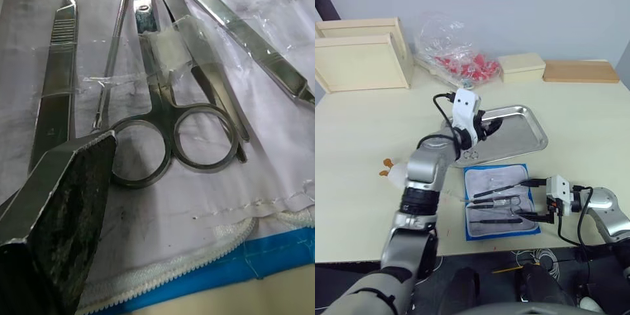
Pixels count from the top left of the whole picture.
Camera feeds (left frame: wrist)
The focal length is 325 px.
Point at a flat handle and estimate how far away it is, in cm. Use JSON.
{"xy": [57, 67], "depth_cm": 11.5}
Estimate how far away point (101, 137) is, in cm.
8.7
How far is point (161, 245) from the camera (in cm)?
7.8
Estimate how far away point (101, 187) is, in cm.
8.2
